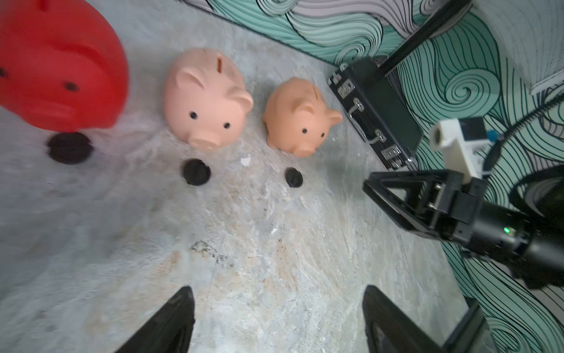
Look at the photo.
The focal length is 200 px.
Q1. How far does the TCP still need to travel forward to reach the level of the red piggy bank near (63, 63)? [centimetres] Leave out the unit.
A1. 10.8

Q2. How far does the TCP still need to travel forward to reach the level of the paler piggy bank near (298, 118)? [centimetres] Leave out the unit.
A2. 23.2

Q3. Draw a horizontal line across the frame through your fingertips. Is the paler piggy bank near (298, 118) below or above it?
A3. above

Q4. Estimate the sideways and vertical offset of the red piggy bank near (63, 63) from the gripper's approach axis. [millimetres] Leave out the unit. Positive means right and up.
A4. -162, 95

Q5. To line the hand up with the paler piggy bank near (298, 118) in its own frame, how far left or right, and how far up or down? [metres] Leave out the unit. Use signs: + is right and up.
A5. 0.030, 0.033

